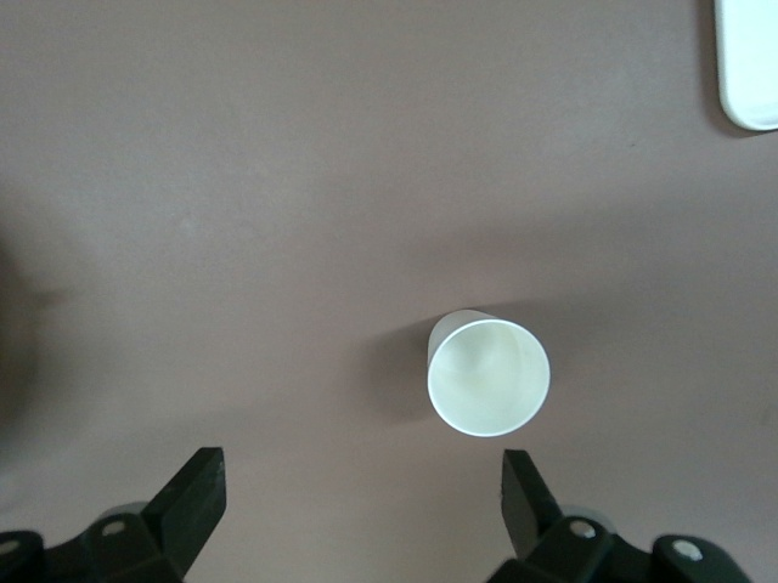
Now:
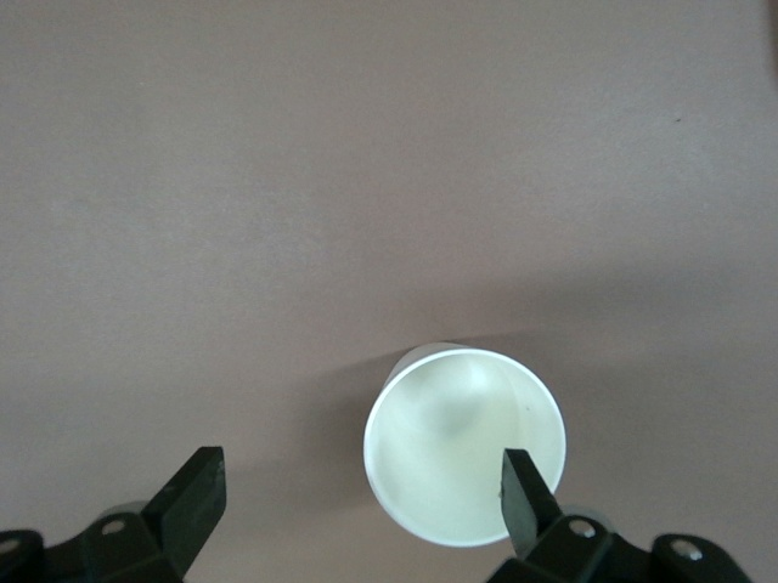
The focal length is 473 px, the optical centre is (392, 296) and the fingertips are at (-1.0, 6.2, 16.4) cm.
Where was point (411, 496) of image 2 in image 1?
[453, 409]
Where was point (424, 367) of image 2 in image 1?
[456, 335]
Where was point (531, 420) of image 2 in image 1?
[530, 362]
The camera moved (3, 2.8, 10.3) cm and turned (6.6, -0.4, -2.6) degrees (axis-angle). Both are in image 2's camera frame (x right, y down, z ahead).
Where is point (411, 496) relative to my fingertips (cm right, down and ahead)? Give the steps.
Match in image 1: (453, 409)
Lens distortion: small
Corrected for the turn = (453, 409) rotated by (-6.6, 0.4, 2.6) degrees = (452, 471)
Shift in x = 452 - 411 = 41 px
Pixels from centre = 452 - 392 = 60 px
Depth = (focal length × move right - pixels from centre × move ahead) / shift = (473 × 3 - 60 × 10.3) / 41 = (1419 - 618) / 41 = 801 / 41 = 19.5 cm
Right of the camera = (x - centre x) × depth / focal length = (411 - 392) × 19.5 / 473 = 0.8 cm
Down from the camera = (y - centre y) × depth / focal length = (496 - 296) × 19.5 / 473 = 8.2 cm
From the fingertips = (right, down, depth) - fingertips = (0.8, 8.2, 19.5) - (-1.0, 6.2, 16.4) = (1.8, 2.0, 3.1) cm
Would closing now pinch that exact spot? no
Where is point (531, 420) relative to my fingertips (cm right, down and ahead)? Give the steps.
Match in image 1: (530, 362)
Lens distortion: small
Corrected for the turn = (530, 362) rotated by (-6.6, 0.4, 2.6) degrees = (532, 425)
Shift in y = 425 - 420 = 5 px, too small to triangulate
Depth ≈ 21.0 cm
Right of the camera = (x - centre x) × depth / focal length = (531 - 392) × 21.0 / 473 = 6.2 cm
Down from the camera = (y - centre y) × depth / focal length = (420 - 296) × 21.0 / 473 = 5.5 cm
From the fingertips = (right, down, depth) - fingertips = (6.2, 5.5, 21.0) - (-1.0, 6.2, 16.4) = (7.2, -0.7, 4.6) cm
Would closing now pinch that exact spot? no
